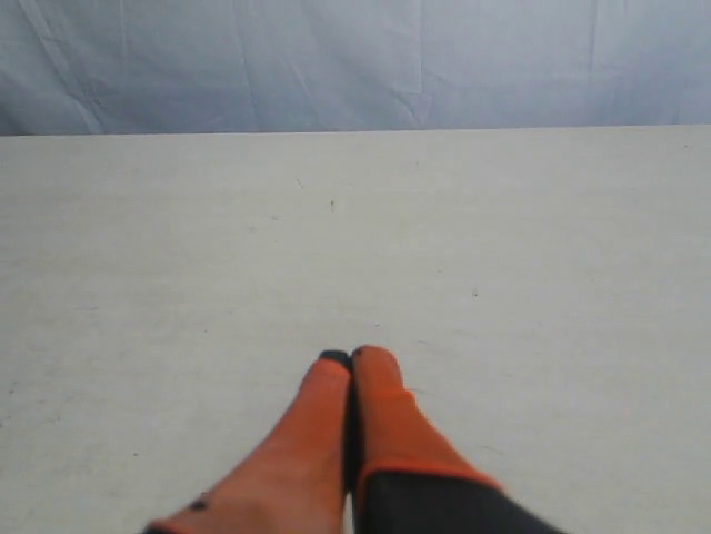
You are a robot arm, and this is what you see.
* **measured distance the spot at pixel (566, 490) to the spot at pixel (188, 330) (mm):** 250
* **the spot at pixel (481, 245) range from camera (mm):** 449
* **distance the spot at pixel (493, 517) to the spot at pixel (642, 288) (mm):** 378
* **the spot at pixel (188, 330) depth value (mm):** 378
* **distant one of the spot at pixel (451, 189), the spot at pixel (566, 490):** spot at pixel (451, 189)
